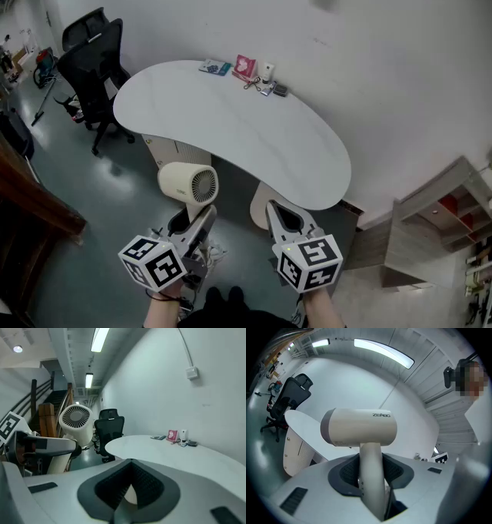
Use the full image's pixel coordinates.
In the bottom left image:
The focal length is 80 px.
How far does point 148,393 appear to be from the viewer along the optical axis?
0.994m

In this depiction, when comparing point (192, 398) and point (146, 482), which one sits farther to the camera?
point (192, 398)

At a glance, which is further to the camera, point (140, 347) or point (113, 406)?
point (113, 406)

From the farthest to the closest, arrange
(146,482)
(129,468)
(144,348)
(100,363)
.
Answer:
1. (100,363)
2. (144,348)
3. (129,468)
4. (146,482)

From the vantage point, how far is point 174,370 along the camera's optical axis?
1.965 feet

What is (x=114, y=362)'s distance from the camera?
1.858 m

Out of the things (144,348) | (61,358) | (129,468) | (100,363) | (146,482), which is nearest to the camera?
(146,482)

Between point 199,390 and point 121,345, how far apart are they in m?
1.843

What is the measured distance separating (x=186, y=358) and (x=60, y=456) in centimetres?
93.8

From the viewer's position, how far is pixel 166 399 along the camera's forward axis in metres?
0.766

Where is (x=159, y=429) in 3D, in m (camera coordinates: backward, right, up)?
(-0.935, 0.419, -0.040)

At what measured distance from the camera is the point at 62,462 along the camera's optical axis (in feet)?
0.508

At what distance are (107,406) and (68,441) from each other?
2976mm

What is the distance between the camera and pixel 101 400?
377.0 centimetres

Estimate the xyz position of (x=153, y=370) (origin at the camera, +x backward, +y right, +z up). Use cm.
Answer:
(-83.7, 34.4, 64.7)

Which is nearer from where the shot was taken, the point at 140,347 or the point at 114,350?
the point at 140,347

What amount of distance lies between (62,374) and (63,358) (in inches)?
105.85

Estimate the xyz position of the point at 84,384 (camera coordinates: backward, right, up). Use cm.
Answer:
(-346.9, -178.1, 184.2)

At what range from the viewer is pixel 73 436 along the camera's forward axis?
16.8cm

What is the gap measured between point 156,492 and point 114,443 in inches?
34.17

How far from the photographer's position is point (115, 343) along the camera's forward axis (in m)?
1.309

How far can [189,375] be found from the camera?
462 millimetres

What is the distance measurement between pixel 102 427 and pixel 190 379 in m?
1.267
